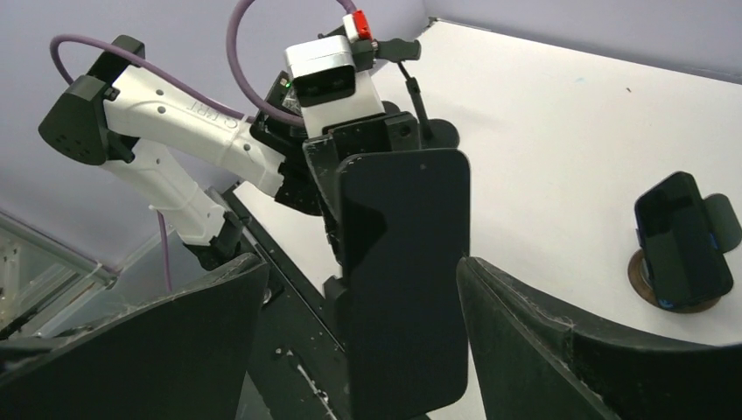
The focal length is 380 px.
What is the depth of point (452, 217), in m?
0.19
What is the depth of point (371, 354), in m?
0.19
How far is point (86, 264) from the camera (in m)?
0.78
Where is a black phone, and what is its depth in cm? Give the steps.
Location: (689, 279)
Opposite edges: (645, 254), (712, 228)
Size in pixels = √((712 − 645)² + (254 − 228)²) = 72 px
True size ≈ 7.2 cm
Depth = focal length × true size ÷ size in pixels = 380 × 7.2 ÷ 72 = 38.0 cm
